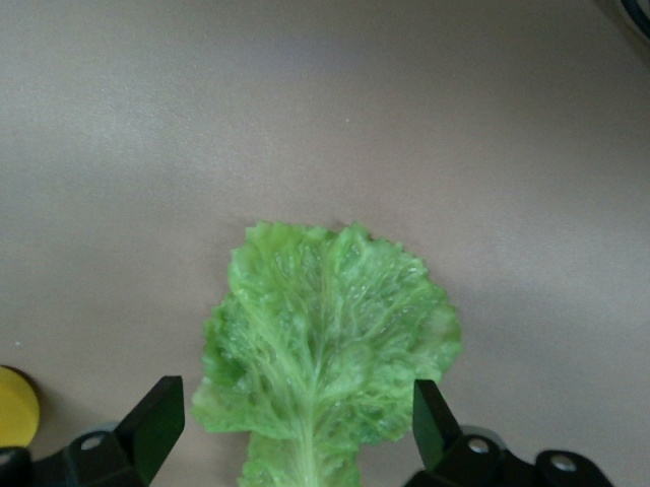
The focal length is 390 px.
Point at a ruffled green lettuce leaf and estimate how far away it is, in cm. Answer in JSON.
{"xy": [325, 335], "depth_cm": 17.9}
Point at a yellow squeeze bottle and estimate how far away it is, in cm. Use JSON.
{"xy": [15, 406], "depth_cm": 17.8}
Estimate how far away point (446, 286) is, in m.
0.193
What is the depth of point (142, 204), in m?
0.188
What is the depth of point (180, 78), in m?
0.184
